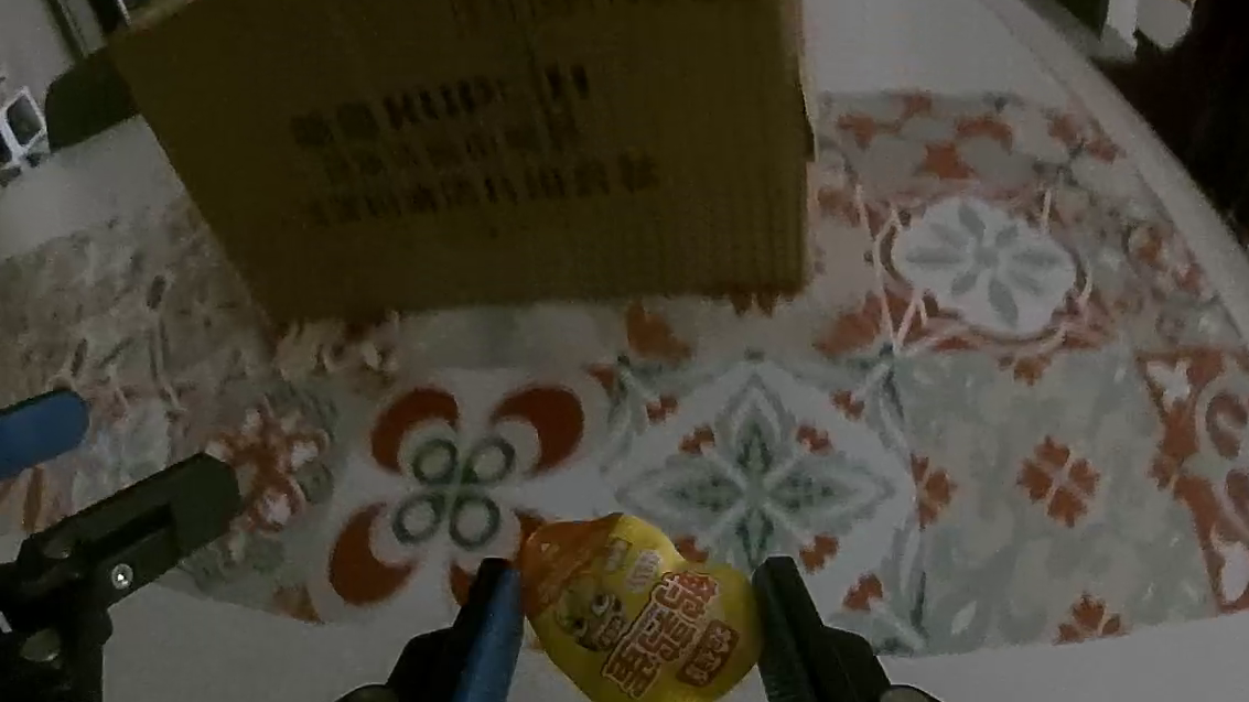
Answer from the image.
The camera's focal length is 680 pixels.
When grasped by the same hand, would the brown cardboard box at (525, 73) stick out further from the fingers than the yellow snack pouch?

yes

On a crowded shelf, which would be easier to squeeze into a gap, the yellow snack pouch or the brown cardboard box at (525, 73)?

the yellow snack pouch

